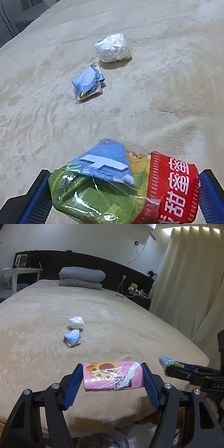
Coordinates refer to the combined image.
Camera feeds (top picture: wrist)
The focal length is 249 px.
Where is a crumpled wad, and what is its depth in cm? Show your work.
Pixel: (113, 47)
Opposite edges: (97, 56), (127, 43)
Apparent size = √((127 - 97)² + (56 - 43)²) = 33 px
Actual size ≈ 5.5 cm
Depth = focal length × actual size / apparent size = 249 × 5.5 / 33 = 41.5 cm
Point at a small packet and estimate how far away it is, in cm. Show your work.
Pixel: (89, 83)
Opposite edges: (73, 90), (102, 73)
Apparent size = √((102 - 73)² + (90 - 73)²) = 34 px
Actual size ≈ 5.0 cm
Depth = focal length × actual size / apparent size = 249 × 5.0 / 34 = 36.6 cm
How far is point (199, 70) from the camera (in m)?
0.316
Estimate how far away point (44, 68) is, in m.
0.482
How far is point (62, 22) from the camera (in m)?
0.727
